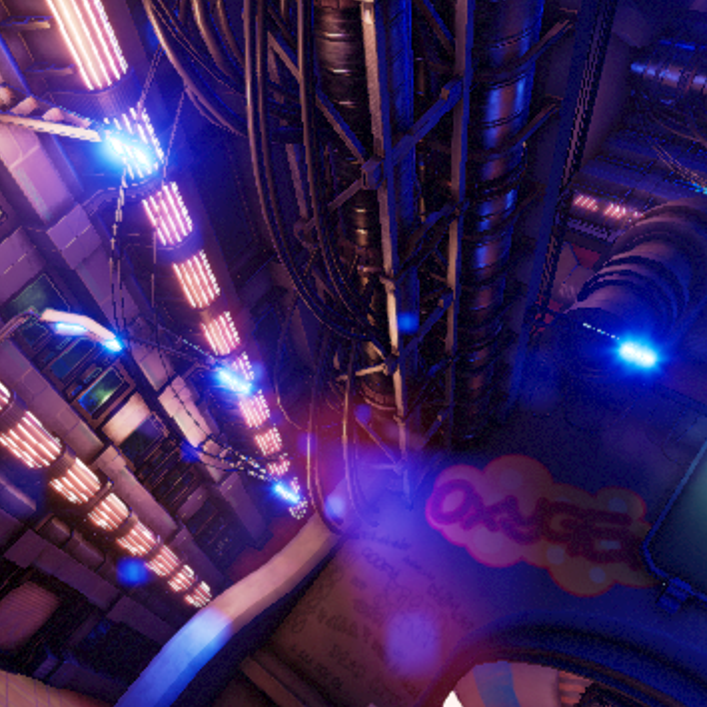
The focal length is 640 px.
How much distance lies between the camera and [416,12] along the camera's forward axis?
12.4 metres

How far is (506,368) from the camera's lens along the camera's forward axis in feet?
64.6

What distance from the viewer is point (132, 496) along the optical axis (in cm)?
1527

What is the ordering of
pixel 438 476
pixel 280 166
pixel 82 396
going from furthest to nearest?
pixel 438 476 > pixel 280 166 > pixel 82 396

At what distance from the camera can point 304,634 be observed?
738 inches

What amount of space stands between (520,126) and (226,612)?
13.1 metres

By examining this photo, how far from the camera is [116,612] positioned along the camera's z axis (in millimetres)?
16591

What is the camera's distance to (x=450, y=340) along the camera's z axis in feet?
54.4

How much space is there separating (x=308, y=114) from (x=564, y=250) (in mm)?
22173

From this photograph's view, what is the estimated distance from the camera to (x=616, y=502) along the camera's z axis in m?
20.5

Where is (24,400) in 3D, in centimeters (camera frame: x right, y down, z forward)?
(-619, 90, 1141)

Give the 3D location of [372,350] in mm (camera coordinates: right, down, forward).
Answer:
(367, 11, 14964)

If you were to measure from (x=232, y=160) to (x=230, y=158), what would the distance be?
2.9 inches

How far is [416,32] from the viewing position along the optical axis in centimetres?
1271

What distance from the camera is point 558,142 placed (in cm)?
1374

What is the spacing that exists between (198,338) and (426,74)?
7.21m

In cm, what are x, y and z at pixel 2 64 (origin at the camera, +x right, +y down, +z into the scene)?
(-505, -408, 924)

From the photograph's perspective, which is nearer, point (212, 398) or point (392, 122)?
point (392, 122)

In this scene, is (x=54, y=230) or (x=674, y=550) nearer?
(x=54, y=230)

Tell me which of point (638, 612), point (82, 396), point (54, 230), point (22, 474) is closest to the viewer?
point (54, 230)

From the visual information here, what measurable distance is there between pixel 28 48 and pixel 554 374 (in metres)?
18.8

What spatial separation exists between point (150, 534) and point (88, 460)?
335cm

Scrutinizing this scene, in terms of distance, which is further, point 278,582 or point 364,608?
point 364,608
